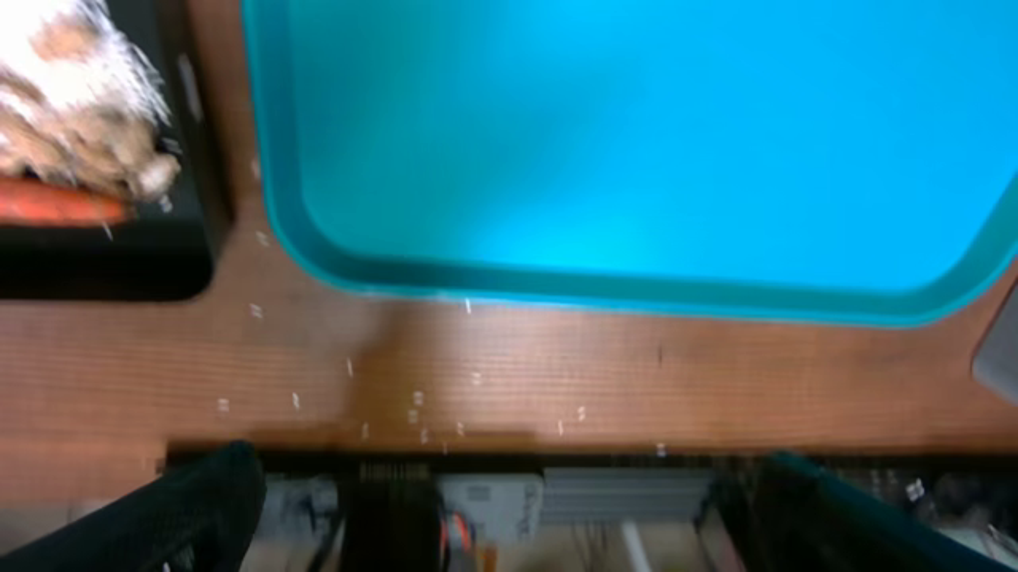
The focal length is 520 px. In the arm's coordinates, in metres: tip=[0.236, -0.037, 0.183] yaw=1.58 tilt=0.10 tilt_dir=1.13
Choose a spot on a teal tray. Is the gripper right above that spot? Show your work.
Teal tray: pixel (705, 158)
Where the gripper would land: (477, 175)
Offset right in the picture ≈ 0.117 m
Offset up in the picture ≈ 0.008 m
Picture right, in the arm's axes = (cos(yaw), sin(yaw)) = (cos(1.58), sin(1.58)) = (-0.009, 1.000)
Picture up, in the arm's axes = (-sin(yaw), cos(yaw)) = (-1.000, -0.009)
Move = offset right × picture right + offset up × picture up = 0.117 × (-0.009, 1.000) + 0.008 × (-1.000, -0.009) = (-0.009, 0.117) m
New position = tip + move = (0.236, -0.037) + (-0.009, 0.117) = (0.227, 0.080) m
Distance to move = √((-0.009)² + 0.117²) = 0.117 m
Lined up (within 0.02 m)? 0.117 ≥ 0.02, so no
